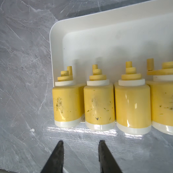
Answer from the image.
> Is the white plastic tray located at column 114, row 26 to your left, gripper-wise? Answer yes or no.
no
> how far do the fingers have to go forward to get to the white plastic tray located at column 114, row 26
roughly 0.186 m
